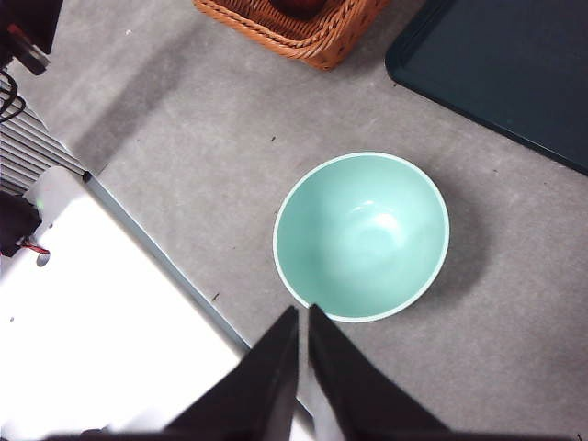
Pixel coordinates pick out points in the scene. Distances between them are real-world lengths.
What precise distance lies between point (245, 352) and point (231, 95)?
0.260 metres

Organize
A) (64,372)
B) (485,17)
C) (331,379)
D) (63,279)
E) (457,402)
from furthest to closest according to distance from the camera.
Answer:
1. (63,279)
2. (64,372)
3. (485,17)
4. (457,402)
5. (331,379)

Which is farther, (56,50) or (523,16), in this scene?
(56,50)

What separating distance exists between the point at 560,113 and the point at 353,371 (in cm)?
30.5

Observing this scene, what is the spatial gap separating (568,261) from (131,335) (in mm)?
354

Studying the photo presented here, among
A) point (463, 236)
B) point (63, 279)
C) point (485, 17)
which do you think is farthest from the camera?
point (63, 279)

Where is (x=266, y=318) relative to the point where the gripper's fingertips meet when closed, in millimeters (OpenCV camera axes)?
(-29, 52, 216)

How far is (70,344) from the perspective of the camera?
1.306ft

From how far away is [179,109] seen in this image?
1.501 feet

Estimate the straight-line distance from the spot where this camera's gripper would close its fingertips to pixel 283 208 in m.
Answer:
0.171

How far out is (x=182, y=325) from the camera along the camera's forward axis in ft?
1.187

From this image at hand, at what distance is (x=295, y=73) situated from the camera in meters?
0.415

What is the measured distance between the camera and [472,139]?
12.86 inches

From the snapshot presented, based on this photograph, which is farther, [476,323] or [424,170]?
[424,170]

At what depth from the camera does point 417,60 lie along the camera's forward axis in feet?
1.200

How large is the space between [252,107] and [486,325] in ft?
0.954

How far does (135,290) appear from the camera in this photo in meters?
0.393

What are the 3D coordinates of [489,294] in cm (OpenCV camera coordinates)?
(12.9, 5.2, 28.6)

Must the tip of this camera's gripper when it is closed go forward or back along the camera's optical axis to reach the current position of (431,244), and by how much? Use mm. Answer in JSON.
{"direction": "forward", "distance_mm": 149}

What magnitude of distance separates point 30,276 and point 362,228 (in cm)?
36.5

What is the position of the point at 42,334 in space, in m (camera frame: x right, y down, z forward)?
(-0.258, 0.115, 0.415)

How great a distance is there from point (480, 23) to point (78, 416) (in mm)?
490

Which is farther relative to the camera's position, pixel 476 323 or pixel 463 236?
pixel 463 236

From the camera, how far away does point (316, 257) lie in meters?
0.320

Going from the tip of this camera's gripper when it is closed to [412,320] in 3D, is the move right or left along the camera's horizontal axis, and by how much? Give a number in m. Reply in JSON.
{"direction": "right", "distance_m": 0.079}

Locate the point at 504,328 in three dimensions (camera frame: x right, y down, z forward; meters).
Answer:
(0.134, 0.072, 0.275)

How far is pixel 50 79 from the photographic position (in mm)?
568
